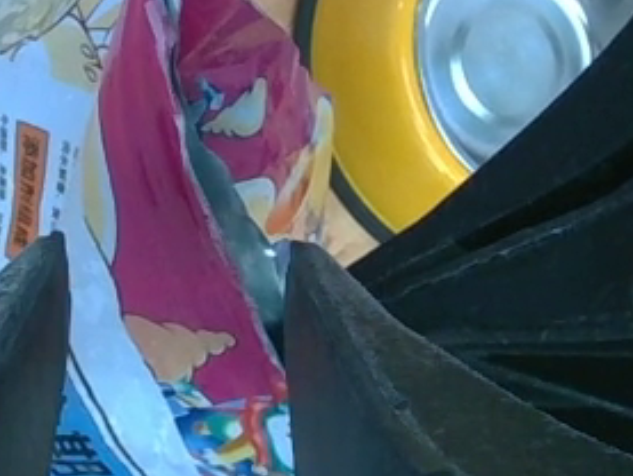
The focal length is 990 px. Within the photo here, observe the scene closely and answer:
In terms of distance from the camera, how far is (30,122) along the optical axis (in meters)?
0.234

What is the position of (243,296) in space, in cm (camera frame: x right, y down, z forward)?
(-1.2, 0.9, 15.8)

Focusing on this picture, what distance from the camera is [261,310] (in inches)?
6.32

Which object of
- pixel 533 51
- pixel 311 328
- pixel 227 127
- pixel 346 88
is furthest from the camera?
pixel 533 51

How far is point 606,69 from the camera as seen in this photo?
0.436 feet

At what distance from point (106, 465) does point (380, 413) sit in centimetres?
12.8

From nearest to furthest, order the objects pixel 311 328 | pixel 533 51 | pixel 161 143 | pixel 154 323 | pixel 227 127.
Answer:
pixel 311 328 < pixel 161 143 < pixel 154 323 < pixel 227 127 < pixel 533 51

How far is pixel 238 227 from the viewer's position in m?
0.159

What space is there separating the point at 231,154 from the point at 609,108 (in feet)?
0.312

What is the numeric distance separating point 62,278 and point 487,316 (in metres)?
0.058

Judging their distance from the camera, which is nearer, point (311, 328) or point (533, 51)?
point (311, 328)

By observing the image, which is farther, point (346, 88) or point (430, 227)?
point (346, 88)

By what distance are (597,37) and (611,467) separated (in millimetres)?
448

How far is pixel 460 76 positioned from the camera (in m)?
0.470

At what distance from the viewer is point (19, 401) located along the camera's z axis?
0.101m

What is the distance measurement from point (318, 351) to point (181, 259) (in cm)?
4.9

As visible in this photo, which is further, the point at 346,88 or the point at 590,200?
the point at 346,88

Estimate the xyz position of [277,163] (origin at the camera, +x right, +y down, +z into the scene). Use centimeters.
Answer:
(-1.0, -1.8, 23.2)

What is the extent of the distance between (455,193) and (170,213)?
43 millimetres

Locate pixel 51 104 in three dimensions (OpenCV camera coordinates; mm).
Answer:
(-63, -32, 228)

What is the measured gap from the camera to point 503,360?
0.152 metres

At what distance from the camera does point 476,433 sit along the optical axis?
0.085 meters

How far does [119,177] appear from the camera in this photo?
15.4 centimetres
